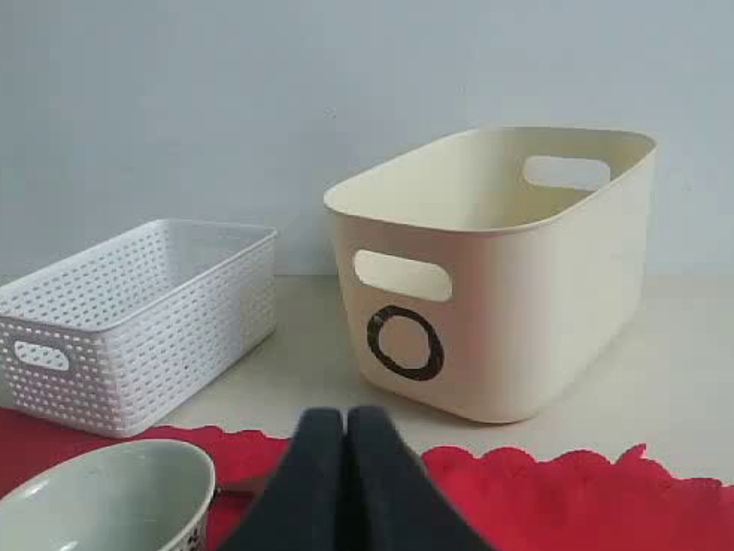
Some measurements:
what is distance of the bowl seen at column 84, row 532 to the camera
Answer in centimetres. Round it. 41 centimetres
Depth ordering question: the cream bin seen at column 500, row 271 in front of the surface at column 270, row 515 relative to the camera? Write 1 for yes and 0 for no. 0
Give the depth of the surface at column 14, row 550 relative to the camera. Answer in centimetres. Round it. 38 centimetres
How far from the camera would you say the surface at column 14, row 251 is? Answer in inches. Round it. 34 inches
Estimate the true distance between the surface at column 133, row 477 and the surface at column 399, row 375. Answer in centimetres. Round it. 19 centimetres
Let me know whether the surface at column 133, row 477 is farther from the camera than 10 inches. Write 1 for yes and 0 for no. 1
